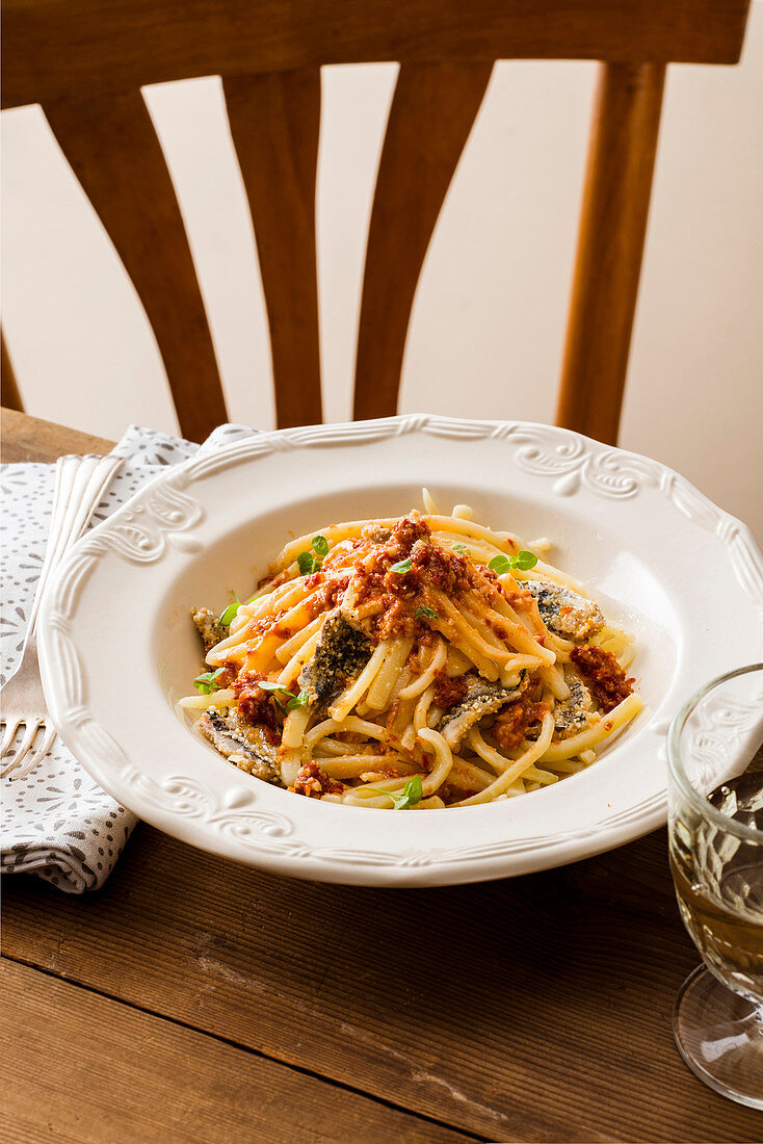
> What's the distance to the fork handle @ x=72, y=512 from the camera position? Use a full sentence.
The z-distance from the camera to the fork handle @ x=72, y=512 is 0.691 m.
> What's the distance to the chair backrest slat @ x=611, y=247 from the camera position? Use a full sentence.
The z-distance from the camera to the chair backrest slat @ x=611, y=247 is 0.904 m.
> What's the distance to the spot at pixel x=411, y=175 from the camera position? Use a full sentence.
The z-distance from the camera to the spot at pixel x=411, y=175 is 0.874 m.
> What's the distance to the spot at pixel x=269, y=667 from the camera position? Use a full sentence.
The z-distance from the camera to the spot at pixel x=269, y=667 is 0.628 m.
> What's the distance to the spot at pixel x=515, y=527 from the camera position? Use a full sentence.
The z-distance from the camera to the spot at pixel x=515, y=527 is 0.692 m.
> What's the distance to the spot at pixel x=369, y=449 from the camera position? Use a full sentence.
The z-distance from the camera to the spot at pixel x=369, y=449 is 0.704 m.
